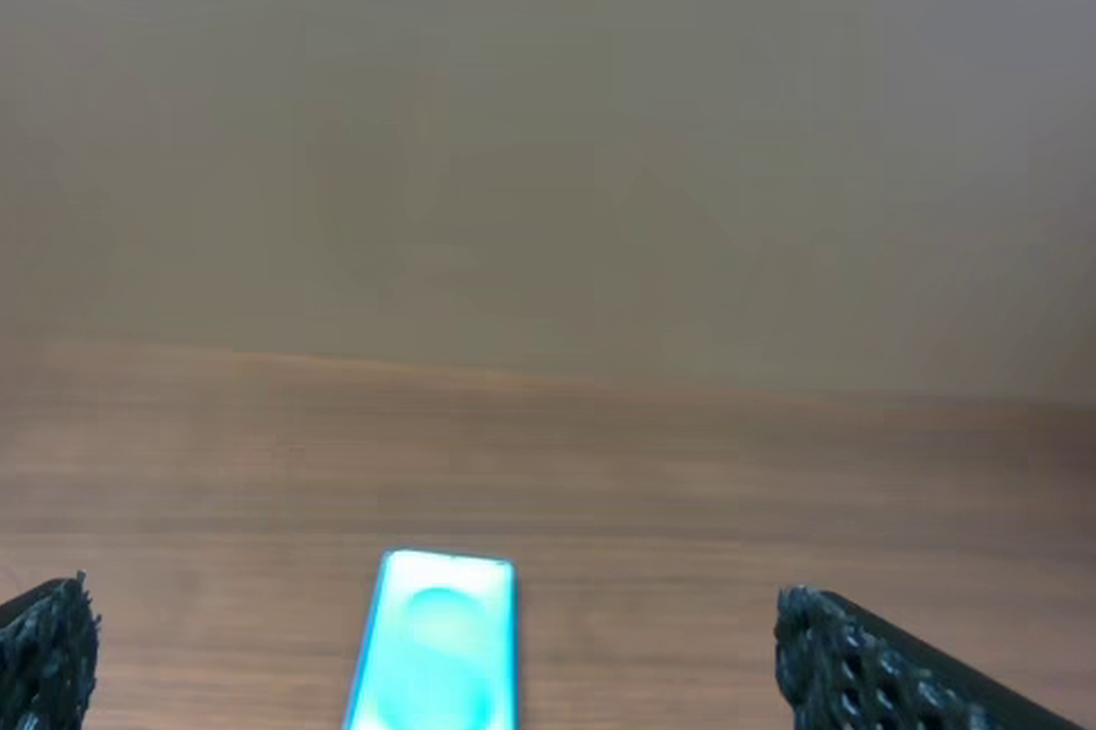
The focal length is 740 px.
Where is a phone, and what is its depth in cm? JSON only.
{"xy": [432, 715], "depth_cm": 30.2}
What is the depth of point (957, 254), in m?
0.623
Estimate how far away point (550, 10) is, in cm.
52.3
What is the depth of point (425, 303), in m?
0.612
